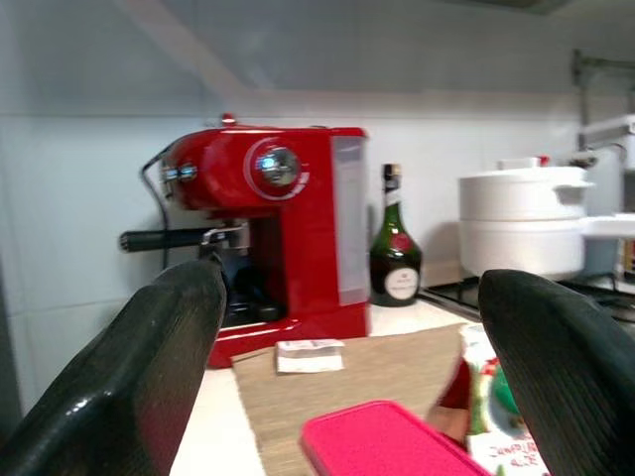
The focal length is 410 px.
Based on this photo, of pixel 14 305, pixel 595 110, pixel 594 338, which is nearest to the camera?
pixel 594 338

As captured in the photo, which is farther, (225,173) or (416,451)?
(225,173)

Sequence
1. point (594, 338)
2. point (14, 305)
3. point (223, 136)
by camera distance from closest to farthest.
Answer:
point (594, 338) < point (223, 136) < point (14, 305)

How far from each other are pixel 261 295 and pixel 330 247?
0.389 ft

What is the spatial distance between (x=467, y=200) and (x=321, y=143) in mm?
294

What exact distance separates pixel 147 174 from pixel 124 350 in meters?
0.573

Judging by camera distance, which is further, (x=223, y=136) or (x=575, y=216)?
(x=575, y=216)

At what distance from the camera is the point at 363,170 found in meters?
0.511

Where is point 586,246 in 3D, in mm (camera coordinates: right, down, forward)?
(405, 14, 620)

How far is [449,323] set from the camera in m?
0.560

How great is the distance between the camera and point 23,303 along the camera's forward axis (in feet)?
1.769

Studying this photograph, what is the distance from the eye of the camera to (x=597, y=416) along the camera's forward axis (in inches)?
2.39

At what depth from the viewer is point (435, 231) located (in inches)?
30.99

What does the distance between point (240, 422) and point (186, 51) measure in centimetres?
51.9

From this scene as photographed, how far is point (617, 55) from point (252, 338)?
3.391 feet

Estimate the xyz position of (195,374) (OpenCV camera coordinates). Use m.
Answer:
(-0.025, 0.027, 0.079)

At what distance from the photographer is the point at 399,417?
0.220 meters

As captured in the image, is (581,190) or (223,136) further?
(581,190)

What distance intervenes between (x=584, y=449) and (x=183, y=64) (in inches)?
25.72

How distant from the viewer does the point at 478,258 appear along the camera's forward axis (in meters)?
0.637

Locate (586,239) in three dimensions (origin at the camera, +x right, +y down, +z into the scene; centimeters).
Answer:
(39.2, 0.3, 60.1)

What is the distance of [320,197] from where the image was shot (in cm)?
48.5

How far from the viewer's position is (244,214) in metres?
0.477
